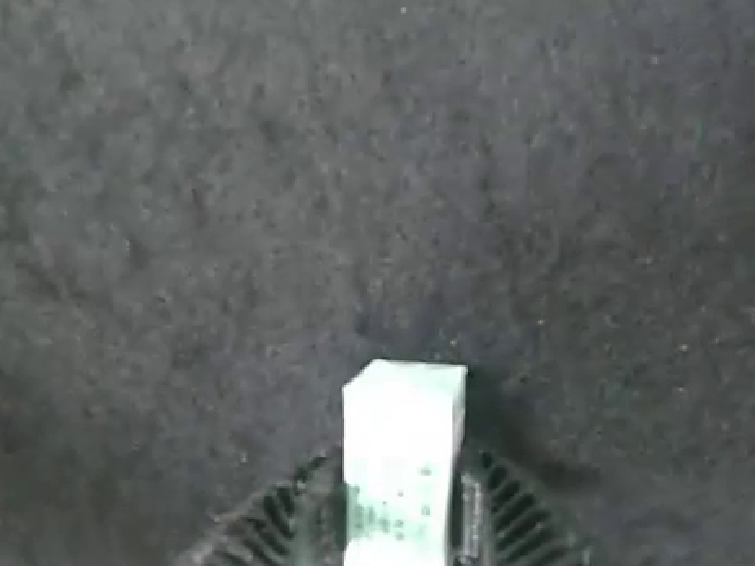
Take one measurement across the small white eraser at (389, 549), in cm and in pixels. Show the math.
Actual span: about 1.8 cm
Edge pixels: (345, 547), (450, 552)
Span in the image = sqrt((450 - 345)^2 + (552 - 547)^2) = 105 px
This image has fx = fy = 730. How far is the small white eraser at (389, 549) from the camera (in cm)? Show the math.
Depth = focal length * actual span / span in the image = 730 * 1.8 / 105 = 12.5 cm
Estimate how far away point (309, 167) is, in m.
0.118
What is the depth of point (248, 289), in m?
0.125
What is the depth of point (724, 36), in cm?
10.5
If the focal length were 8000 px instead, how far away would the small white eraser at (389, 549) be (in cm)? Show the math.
Depth = focal length * actual span / span in the image = 8000 * 1.8 / 105 = 137.1 cm
